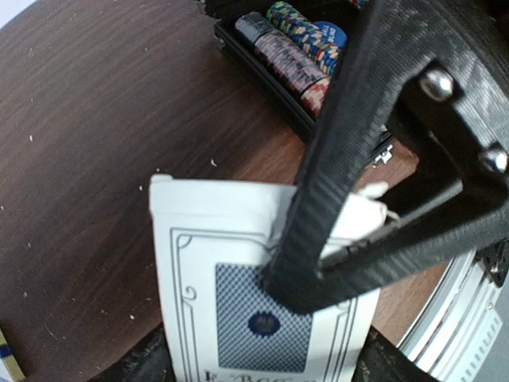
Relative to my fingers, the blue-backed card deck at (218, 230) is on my left.
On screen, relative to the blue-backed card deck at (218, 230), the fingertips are lower.
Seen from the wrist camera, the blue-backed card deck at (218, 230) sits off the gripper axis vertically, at 0.051 m up.
